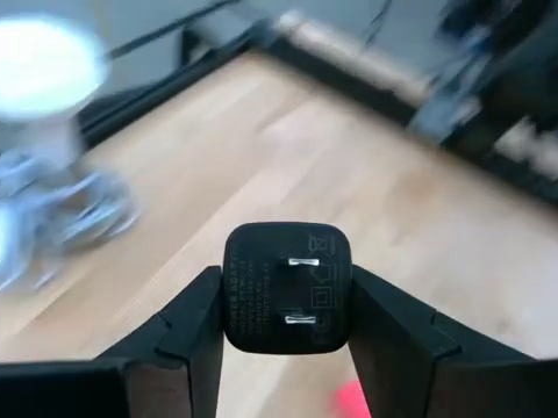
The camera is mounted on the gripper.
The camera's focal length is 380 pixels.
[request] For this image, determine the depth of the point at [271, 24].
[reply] approx. 63.8 cm
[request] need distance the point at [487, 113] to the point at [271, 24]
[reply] approx. 36.2 cm
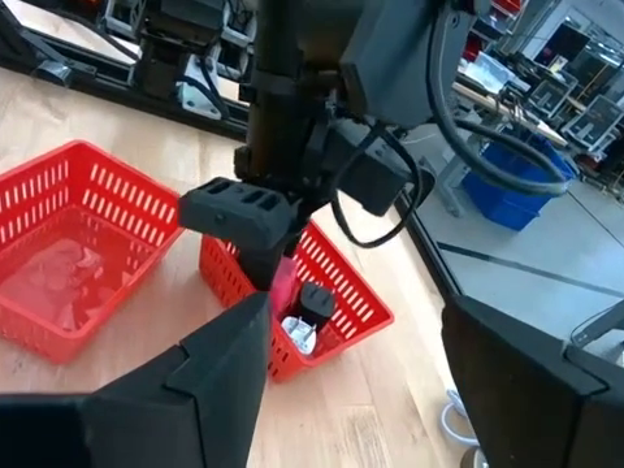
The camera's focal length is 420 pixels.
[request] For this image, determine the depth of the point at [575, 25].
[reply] approx. 435.4 cm
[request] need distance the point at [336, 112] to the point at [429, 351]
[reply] approx. 28.4 cm
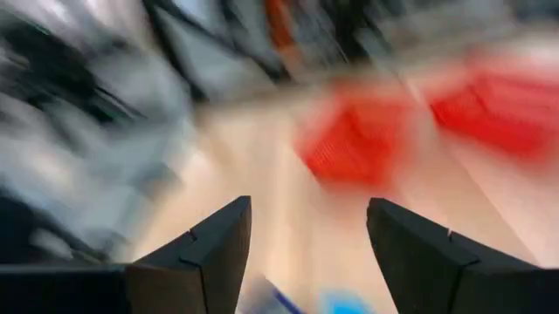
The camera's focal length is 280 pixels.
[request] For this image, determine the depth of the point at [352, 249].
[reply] approx. 25.8 cm
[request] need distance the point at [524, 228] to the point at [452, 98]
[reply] approx. 16.2 cm
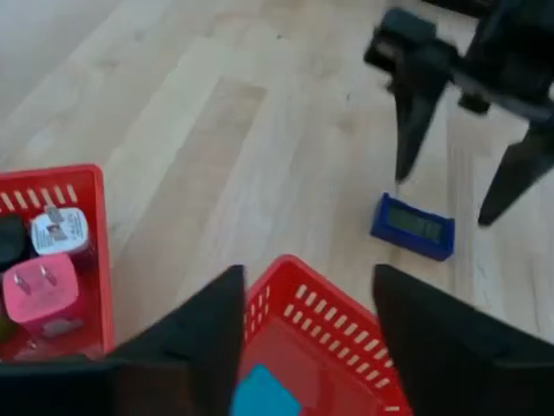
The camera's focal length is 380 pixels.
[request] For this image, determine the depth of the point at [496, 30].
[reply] approx. 22.3 cm
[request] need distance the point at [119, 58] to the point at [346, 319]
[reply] approx. 32.1 cm
